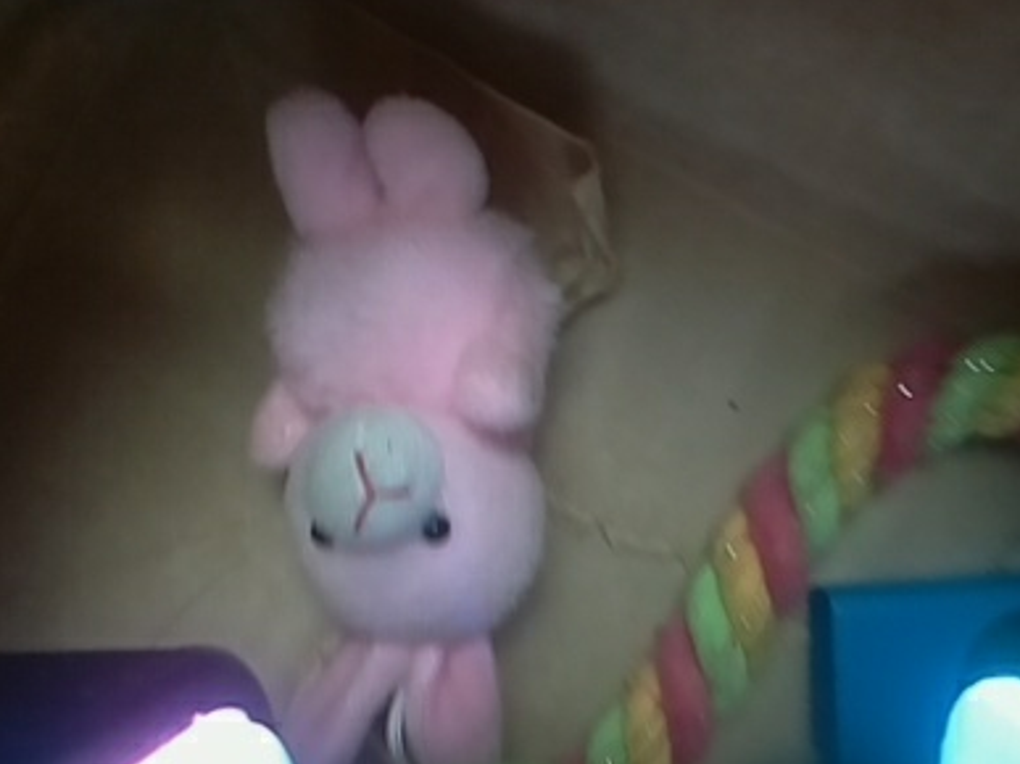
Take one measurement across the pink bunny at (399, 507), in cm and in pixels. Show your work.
Actual size ≈ 9.4 cm
Edge pixels: (389, 739), (417, 102)
Apparent size = √((417 - 389)² + (739 - 102)²) = 638 px
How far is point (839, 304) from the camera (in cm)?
15.5
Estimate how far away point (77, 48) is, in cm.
14.3
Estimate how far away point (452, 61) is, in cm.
15.2
